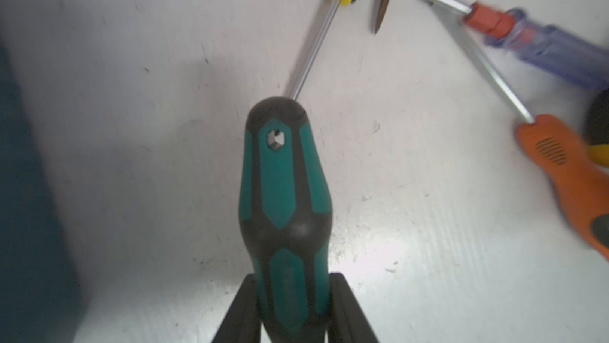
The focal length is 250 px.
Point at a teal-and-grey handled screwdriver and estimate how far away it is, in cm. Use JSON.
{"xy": [284, 202], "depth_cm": 7.0}
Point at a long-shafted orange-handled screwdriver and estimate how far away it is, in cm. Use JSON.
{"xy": [546, 146], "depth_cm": 14.3}
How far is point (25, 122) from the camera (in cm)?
11.2
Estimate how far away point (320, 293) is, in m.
0.07
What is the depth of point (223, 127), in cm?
12.8
